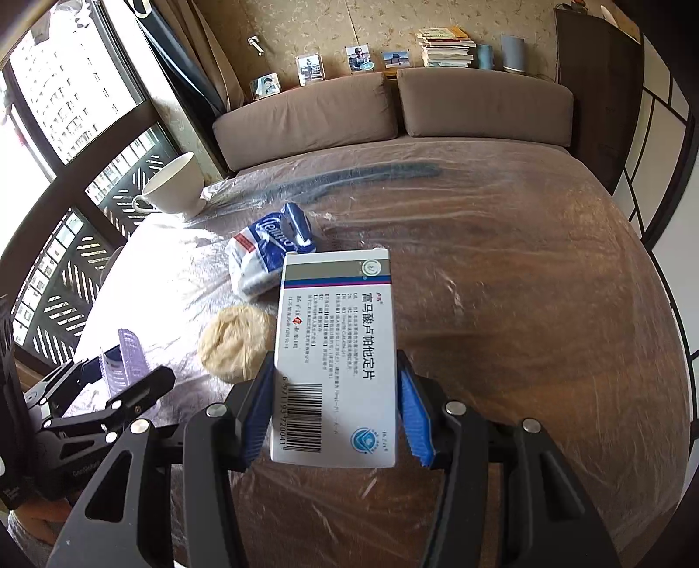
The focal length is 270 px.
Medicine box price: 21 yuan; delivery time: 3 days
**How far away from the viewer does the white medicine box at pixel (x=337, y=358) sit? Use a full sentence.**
The white medicine box at pixel (x=337, y=358) has a depth from the camera of 0.104m.

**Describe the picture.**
A black gripper with blue pads holds a white medicine box over a plastic-covered brown surface, with cushions and a shelf of photos and books behind.

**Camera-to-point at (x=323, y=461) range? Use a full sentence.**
The point at (x=323, y=461) lies at roughly 0.089m from the camera.

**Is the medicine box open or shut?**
The medicine box is shut.

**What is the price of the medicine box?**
The medicine box costs 21 yuan.

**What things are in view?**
There is a medicine box, a blue and white packet, a round beige item, a white cup, cushions, photos, a stack of books and black grippers.

